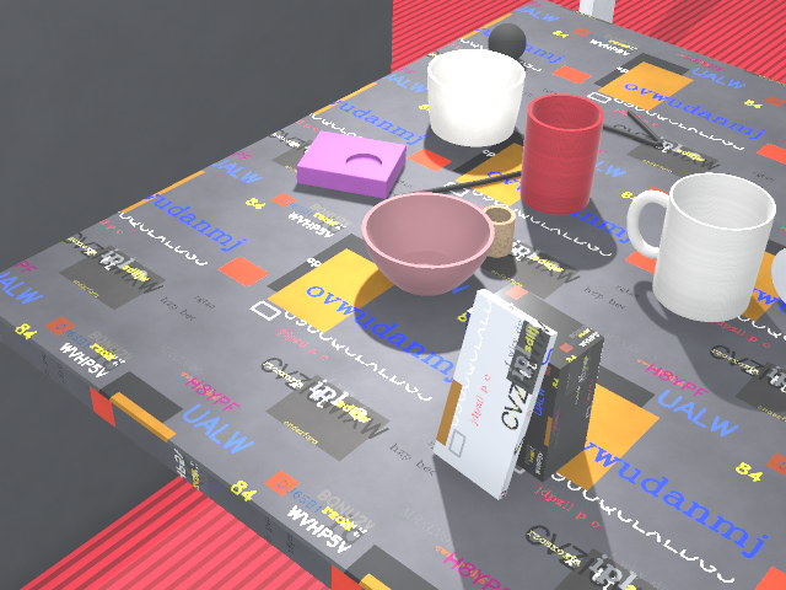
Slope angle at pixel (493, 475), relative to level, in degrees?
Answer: 75 deg
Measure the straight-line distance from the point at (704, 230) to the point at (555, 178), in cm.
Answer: 17.9 cm
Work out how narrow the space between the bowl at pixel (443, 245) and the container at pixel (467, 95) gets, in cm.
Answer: 15.7 cm
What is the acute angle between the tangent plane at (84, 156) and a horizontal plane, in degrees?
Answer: 90 deg
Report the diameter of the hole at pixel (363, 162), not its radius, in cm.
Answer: 3.4 cm
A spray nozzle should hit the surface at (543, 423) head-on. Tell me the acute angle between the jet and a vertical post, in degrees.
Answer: 90 deg
